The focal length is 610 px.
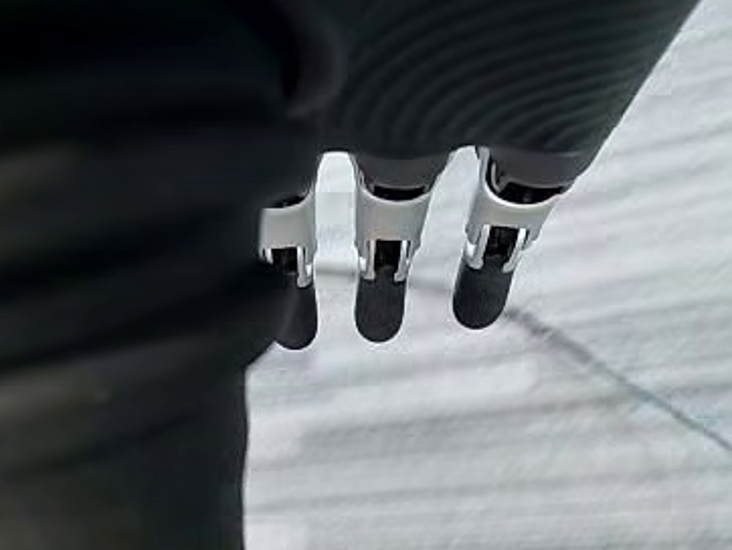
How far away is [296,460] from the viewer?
23.20 inches

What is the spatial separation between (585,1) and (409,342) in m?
0.543

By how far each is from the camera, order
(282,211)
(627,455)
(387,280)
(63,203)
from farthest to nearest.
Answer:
(627,455) → (387,280) → (282,211) → (63,203)

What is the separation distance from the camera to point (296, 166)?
0.067 m

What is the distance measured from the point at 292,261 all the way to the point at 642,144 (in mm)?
536

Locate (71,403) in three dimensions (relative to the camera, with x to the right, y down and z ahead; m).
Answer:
(-0.025, 0.011, 0.049)

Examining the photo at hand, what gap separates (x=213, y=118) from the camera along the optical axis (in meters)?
0.054

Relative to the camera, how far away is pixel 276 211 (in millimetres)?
140

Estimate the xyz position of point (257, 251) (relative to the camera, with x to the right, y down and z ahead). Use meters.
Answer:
(-0.012, -0.002, 0.066)

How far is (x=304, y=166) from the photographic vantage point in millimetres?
69

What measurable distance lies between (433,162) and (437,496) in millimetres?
463

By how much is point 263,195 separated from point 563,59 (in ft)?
0.140

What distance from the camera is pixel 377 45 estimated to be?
0.073 m

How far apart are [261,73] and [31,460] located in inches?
1.53

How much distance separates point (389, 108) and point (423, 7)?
0.017m

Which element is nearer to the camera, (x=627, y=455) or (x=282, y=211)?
(x=282, y=211)

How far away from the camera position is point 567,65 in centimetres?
8.2

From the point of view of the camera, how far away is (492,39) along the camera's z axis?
0.247 feet

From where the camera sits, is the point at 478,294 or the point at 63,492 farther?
the point at 478,294

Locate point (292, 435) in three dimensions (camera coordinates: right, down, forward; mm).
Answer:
(-74, 163, 602)

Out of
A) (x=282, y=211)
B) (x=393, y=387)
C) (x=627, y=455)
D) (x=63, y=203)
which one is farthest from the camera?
(x=393, y=387)

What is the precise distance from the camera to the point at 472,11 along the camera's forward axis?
7.1 centimetres

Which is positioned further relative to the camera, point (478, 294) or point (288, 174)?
point (478, 294)
